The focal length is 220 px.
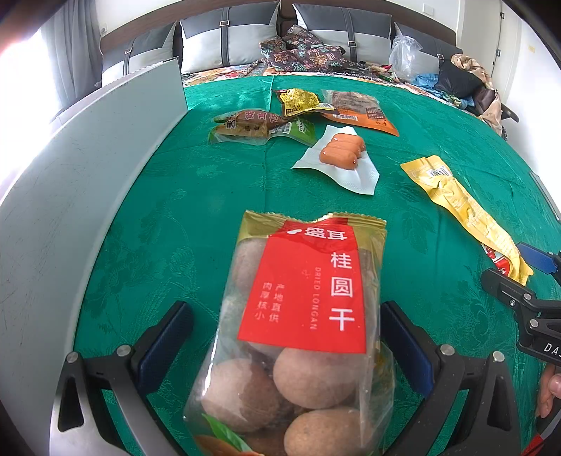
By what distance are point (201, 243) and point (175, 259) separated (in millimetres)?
20

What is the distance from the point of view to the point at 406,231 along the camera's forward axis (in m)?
0.137

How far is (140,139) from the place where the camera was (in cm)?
18.3

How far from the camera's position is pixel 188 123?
0.832 feet

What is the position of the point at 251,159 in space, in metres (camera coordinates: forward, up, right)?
(0.188, 0.061, -0.026)

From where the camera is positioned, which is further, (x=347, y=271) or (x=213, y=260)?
(x=213, y=260)

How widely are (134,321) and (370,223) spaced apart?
5.61 inches

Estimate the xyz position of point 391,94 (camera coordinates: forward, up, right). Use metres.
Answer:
(0.370, 0.303, 0.244)

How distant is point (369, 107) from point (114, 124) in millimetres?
306

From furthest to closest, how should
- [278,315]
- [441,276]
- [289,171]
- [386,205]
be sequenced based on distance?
[289,171]
[386,205]
[441,276]
[278,315]

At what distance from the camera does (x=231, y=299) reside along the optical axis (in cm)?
7.2

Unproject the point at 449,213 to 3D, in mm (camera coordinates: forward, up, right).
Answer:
(148, 15, 147)

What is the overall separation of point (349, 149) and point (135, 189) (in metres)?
0.201

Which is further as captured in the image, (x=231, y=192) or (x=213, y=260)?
(x=231, y=192)

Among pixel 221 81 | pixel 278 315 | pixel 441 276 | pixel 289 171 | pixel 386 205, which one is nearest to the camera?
pixel 278 315

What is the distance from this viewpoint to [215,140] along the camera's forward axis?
0.211 metres

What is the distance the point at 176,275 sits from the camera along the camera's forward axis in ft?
0.390

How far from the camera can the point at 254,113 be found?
8.18 inches

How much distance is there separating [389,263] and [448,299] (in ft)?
0.162

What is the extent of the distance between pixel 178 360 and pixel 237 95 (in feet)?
1.236

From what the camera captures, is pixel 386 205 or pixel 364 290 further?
pixel 386 205

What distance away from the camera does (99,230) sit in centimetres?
13.2

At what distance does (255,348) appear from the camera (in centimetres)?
5.9
